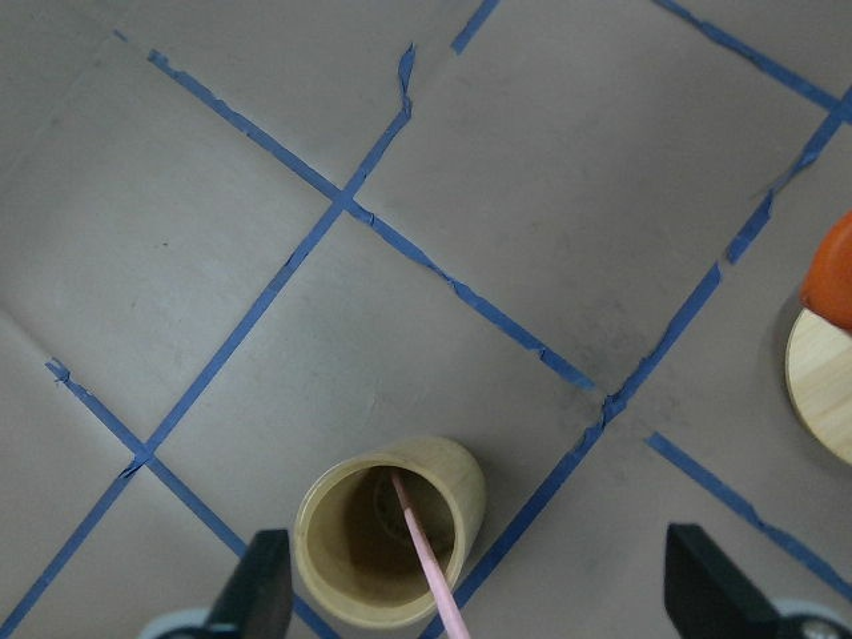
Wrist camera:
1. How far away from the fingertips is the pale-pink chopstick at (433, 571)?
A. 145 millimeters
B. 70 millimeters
A.
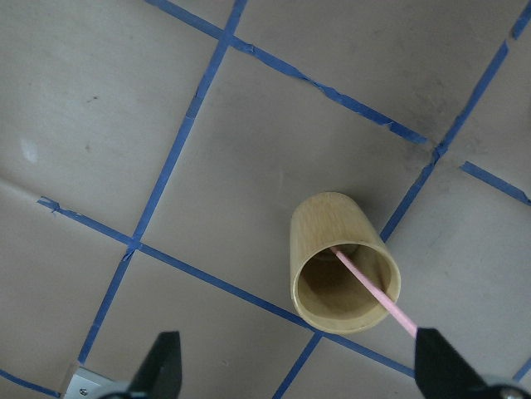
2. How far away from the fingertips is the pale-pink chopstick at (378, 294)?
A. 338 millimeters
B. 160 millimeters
B.
